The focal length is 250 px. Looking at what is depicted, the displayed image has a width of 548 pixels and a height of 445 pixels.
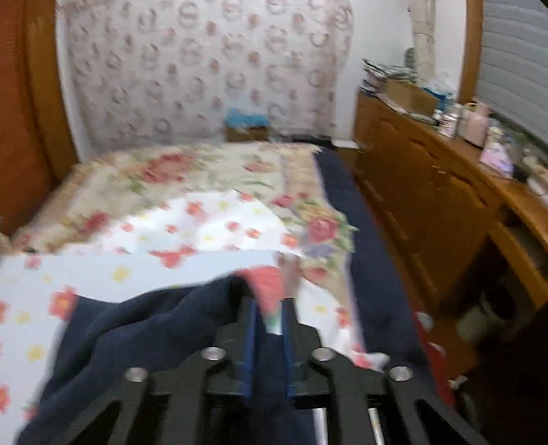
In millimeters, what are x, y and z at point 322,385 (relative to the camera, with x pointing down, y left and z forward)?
(48, -15, 63)

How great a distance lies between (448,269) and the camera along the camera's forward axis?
879mm

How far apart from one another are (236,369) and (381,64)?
1960mm

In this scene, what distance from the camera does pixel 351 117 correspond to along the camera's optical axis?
1874mm

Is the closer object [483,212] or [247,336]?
[247,336]

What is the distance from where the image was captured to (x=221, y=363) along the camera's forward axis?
68 millimetres

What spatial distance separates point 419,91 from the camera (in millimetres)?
1144

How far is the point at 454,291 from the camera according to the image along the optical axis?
0.863 metres

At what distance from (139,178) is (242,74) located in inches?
45.47

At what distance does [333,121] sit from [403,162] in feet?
2.759

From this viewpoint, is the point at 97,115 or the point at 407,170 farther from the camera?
the point at 97,115

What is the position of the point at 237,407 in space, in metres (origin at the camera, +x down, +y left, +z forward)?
(0.053, 0.011, 0.058)

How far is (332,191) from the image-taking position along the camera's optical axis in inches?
36.03

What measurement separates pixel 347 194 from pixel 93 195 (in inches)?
42.39

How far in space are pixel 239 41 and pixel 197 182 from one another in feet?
4.163

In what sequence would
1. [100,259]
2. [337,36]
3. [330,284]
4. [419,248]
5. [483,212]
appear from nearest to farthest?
[100,259]
[330,284]
[483,212]
[419,248]
[337,36]

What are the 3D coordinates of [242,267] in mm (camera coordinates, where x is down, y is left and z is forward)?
(52, 36, 288)

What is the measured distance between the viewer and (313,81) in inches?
66.55

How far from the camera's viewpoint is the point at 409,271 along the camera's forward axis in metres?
1.164

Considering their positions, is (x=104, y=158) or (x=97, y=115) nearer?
(x=104, y=158)

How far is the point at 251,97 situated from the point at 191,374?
6.482 ft

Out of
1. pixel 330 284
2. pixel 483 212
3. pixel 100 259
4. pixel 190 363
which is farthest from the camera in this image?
pixel 483 212

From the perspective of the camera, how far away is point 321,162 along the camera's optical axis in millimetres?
1134
